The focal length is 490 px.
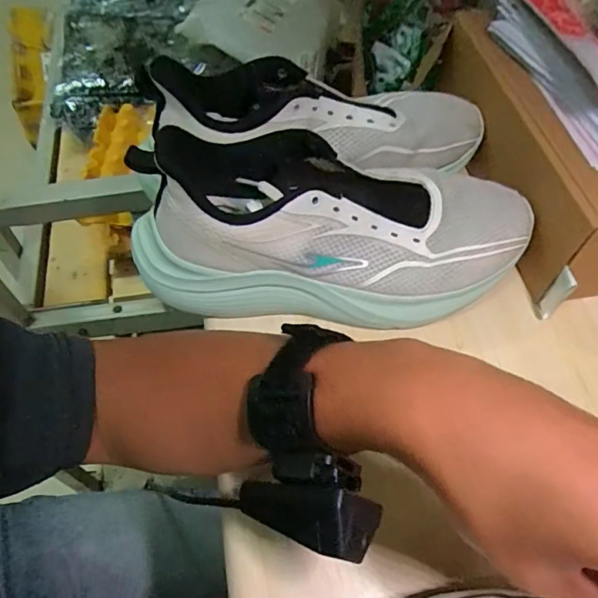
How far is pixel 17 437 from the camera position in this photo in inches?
11.49

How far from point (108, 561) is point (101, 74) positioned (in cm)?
87.5

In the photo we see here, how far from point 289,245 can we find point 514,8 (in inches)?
11.34

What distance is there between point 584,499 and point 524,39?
14.96 inches

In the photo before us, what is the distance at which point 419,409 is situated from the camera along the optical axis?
0.194m

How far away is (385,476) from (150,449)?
0.144 m

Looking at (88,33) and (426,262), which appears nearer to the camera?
(426,262)

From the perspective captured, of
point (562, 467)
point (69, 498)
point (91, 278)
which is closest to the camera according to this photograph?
point (562, 467)

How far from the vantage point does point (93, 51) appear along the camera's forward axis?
0.987 meters

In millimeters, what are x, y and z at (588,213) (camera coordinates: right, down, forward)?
(185, -54, 324)

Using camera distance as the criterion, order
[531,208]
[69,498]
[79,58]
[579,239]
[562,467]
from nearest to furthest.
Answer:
[562,467]
[579,239]
[531,208]
[69,498]
[79,58]

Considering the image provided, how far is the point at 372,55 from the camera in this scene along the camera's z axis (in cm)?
71.2

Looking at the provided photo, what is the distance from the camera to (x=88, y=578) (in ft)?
1.413

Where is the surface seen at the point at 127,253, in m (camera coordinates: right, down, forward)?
(-0.276, -0.071, 0.792)

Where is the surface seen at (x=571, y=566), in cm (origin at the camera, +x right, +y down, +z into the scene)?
(9.6, 9.5, 17.0)

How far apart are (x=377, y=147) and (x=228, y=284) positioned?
16.1 cm

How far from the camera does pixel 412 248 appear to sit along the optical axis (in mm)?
350

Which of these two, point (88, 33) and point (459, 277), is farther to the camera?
point (88, 33)

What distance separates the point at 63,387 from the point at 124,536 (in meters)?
0.245

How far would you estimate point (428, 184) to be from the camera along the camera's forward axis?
14.13 inches

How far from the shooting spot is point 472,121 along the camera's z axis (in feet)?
1.346

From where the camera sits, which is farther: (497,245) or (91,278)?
(91,278)

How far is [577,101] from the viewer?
369 millimetres
